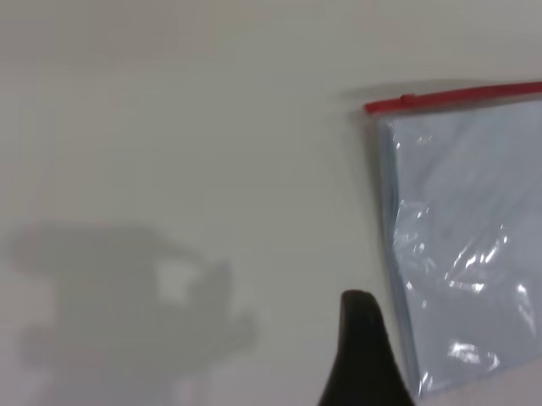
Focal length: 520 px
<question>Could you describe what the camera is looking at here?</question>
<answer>A shiny, pale grey pouch with a red strip along its top edge lies on a plain, light-coloured surface. A dark, rounded shape pokes up from the bottom of the view, probably part of the gripper. A soft shadow falls across the lower left.</answer>
<question>depth check: the point at (x=149, y=273) beyond the point at (x=367, y=68)?</question>
<answer>No.</answer>
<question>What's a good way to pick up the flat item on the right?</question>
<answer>Pinch it gently by an edge.</answer>
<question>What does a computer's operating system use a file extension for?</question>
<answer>To tell what type of file it is.</answer>
<question>please estimate depth for the zipper at (x=457, y=97)
Answer in a sentence.</question>
<answer>The zipper at (x=457, y=97) lies at roughly 44.4 cm from the camera.</answer>
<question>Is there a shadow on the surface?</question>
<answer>Yes, at the lower left.</answer>
